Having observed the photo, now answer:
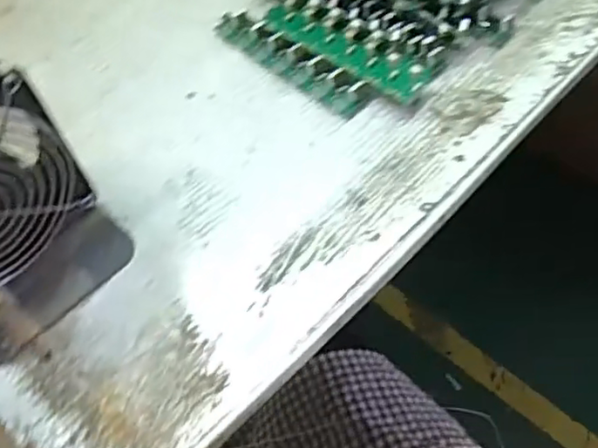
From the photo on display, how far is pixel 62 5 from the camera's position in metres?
0.515

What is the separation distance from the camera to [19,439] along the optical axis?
1.109 ft

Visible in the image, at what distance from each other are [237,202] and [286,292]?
0.246 ft

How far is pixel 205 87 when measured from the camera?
46.3 cm

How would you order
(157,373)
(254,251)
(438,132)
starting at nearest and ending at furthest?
(157,373) < (254,251) < (438,132)

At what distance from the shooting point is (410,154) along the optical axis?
1.388 feet

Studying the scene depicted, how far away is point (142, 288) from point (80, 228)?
6.3 cm

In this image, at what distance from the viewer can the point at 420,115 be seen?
439mm

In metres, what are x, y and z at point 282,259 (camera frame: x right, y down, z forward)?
(-0.010, 0.022, 0.387)

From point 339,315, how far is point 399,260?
0.179 ft

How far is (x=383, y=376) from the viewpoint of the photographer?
1.867ft

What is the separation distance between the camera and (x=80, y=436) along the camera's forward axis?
33.8cm

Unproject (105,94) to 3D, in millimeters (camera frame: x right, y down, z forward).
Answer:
(-142, -95, 466)

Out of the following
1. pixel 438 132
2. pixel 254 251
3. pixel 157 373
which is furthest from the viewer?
pixel 438 132

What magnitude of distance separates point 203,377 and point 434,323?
81.2cm

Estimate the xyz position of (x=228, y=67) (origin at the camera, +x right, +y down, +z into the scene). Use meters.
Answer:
(-0.053, -0.118, 0.473)

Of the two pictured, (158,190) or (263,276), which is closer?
(263,276)

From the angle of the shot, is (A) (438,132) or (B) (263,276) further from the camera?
(A) (438,132)

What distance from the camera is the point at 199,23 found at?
1.636 feet

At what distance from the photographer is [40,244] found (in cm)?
38.5

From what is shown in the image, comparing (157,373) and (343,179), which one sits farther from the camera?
(343,179)

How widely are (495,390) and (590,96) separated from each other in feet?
1.709

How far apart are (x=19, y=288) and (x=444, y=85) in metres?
0.316
